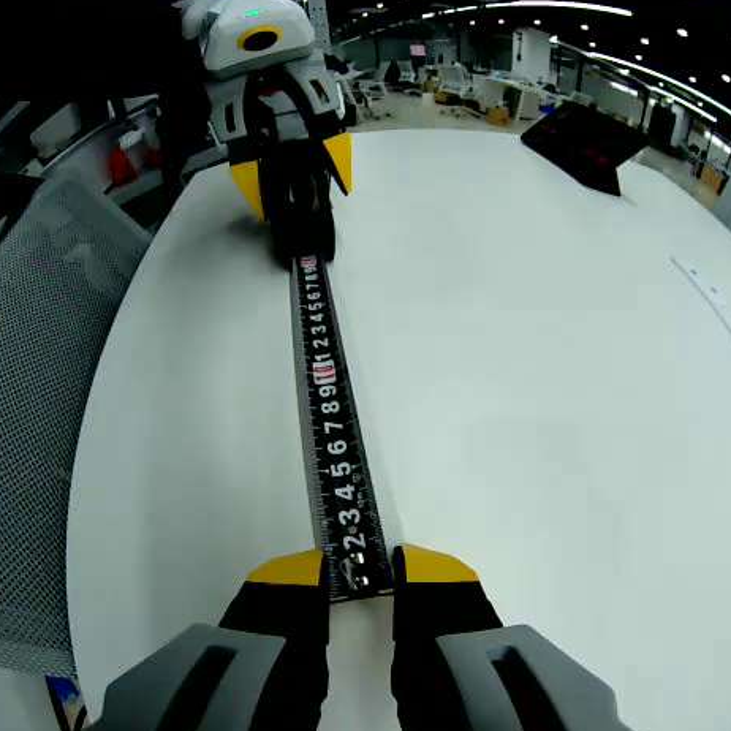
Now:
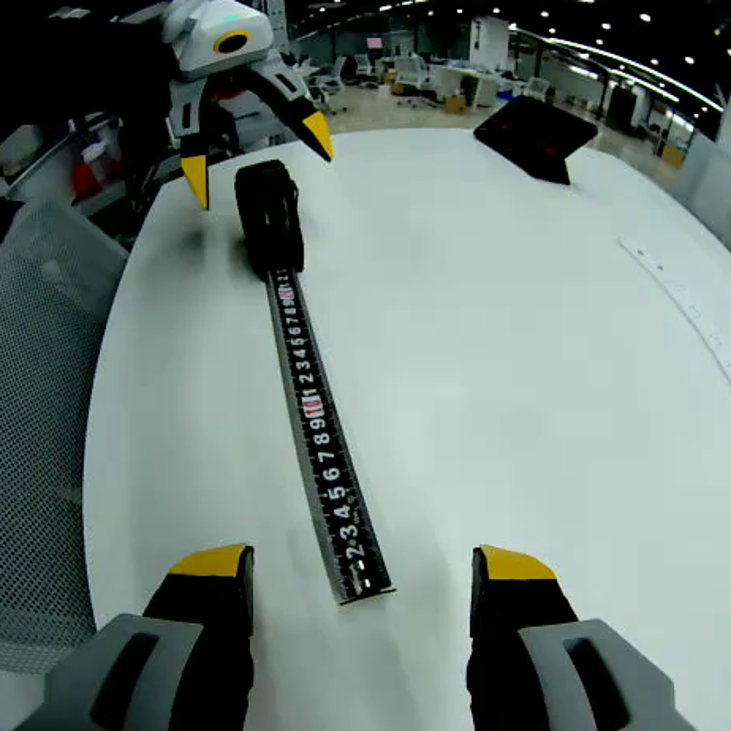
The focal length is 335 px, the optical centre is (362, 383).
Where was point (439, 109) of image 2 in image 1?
[482, 120]
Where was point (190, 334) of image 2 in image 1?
[205, 325]
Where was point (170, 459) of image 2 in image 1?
[165, 462]
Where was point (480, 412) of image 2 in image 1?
[526, 439]
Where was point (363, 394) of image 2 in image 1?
[392, 409]
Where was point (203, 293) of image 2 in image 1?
[224, 282]
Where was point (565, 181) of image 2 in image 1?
[616, 192]
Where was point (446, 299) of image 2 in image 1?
[493, 306]
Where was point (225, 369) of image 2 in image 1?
[237, 366]
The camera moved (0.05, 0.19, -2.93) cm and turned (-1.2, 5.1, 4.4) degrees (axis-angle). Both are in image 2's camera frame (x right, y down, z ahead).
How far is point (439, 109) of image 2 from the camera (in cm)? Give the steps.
In image 1: (482, 120)
Lens distortion: too large to triangulate
Depth: about 285.8 cm
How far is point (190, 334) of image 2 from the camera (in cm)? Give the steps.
In image 1: (205, 325)
Lens distortion: too large to triangulate
Depth: about 22.9 cm
